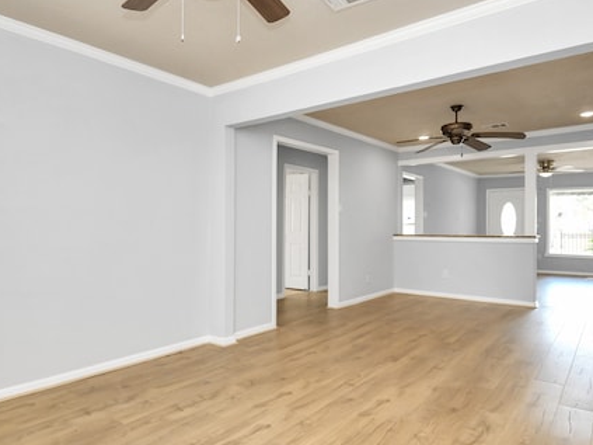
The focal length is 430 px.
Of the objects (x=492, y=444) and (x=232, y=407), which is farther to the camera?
(x=232, y=407)

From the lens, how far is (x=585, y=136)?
5.91 metres

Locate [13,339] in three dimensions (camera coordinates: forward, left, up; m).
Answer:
(2.80, 1.90, -0.78)

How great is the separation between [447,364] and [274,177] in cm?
254

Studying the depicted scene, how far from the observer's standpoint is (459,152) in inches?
269

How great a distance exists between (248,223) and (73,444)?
2.60 meters

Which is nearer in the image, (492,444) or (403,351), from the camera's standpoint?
(492,444)

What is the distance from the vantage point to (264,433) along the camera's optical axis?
2.34 m

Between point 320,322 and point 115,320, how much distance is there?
7.95ft

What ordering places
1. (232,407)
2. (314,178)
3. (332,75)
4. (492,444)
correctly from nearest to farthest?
(492,444) → (232,407) → (332,75) → (314,178)

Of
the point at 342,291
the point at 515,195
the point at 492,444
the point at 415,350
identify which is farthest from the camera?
the point at 515,195

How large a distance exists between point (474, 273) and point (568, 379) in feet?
11.1

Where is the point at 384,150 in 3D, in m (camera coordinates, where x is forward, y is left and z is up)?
(7.06, -1.44, 1.17)

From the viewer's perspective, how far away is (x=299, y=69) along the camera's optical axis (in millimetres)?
3515

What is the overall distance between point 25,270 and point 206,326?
1767 mm

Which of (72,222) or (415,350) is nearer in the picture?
(72,222)

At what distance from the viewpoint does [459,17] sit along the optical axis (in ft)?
8.97

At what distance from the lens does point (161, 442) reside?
2225mm

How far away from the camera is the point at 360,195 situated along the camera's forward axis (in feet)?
21.0

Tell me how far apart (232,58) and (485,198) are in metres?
9.75

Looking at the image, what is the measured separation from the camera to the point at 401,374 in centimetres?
331

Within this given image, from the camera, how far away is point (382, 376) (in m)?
3.25

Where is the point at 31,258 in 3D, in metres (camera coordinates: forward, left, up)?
(2.89, 1.83, -0.25)
